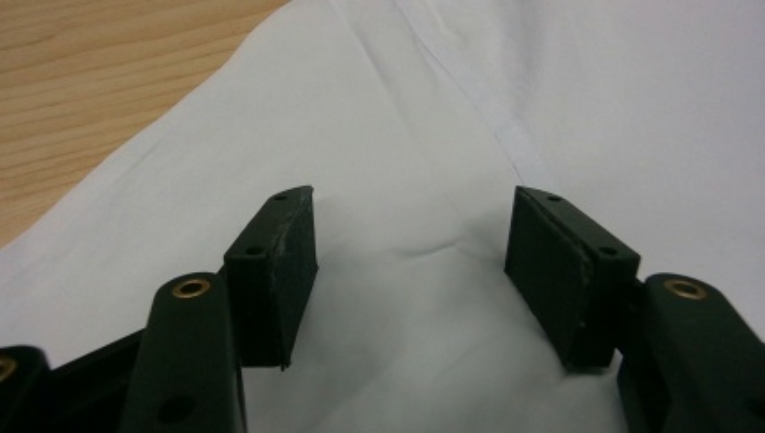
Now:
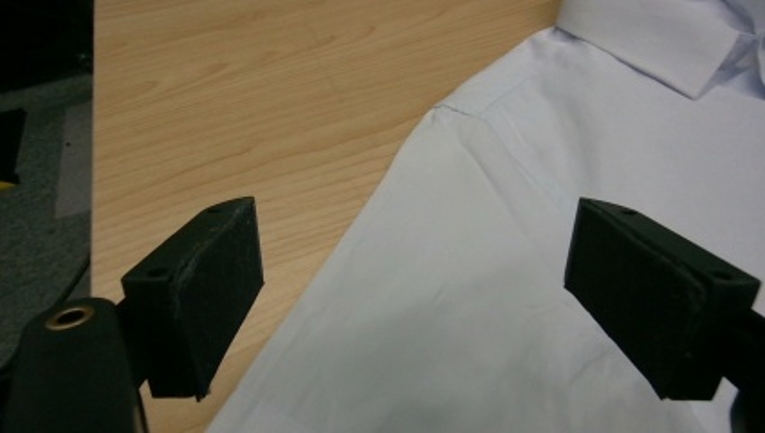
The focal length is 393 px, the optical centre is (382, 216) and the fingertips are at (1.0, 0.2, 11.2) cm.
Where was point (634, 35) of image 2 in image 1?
out of view
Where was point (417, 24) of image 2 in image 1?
out of view
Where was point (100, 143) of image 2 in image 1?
out of view
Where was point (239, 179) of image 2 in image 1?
[20, 75]
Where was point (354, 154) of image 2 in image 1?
[200, 44]
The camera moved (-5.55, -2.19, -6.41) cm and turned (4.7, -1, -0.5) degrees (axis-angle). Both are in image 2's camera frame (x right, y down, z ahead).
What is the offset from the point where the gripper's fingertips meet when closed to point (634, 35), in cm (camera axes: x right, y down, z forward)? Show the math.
Same point in image 1: out of view, so can't triangulate
Estimated depth: about 26.0 cm
Right of the camera: about 16.8 cm
Down from the camera: about -12.2 cm
From the fingertips = (right, down, depth) - fingertips = (16.8, -12.2, 26.0) - (1.0, 0.2, 11.2) = (15.8, -12.4, 14.8) cm
If I closed now, would that point be between the fingertips? no
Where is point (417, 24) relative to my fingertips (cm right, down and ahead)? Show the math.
Same point in image 1: out of view, so can't triangulate
Estimated depth: about 31.3 cm
Right of the camera: about 2.8 cm
Down from the camera: about -15.5 cm
From the fingertips = (right, down, depth) - fingertips = (2.8, -15.5, 31.3) - (1.0, 0.2, 11.2) = (1.8, -15.7, 20.1) cm
If I closed now, would that point be between the fingertips? no
